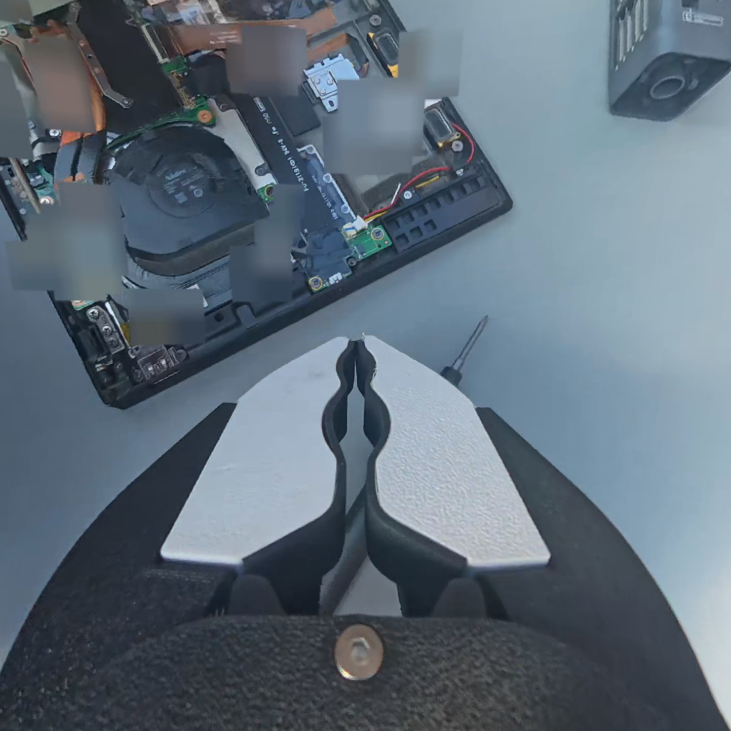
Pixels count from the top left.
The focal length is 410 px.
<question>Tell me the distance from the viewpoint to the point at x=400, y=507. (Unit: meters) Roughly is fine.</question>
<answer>0.07 meters.</answer>
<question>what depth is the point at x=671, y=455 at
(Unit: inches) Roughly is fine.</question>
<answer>8 inches.</answer>
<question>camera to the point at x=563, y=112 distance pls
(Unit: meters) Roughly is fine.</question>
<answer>0.22 meters.</answer>
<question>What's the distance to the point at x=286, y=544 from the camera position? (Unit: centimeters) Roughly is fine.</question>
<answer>7 centimeters.</answer>
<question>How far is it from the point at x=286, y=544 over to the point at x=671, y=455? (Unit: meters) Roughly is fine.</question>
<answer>0.21 meters.</answer>
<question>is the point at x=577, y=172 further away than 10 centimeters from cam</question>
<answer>Yes.</answer>
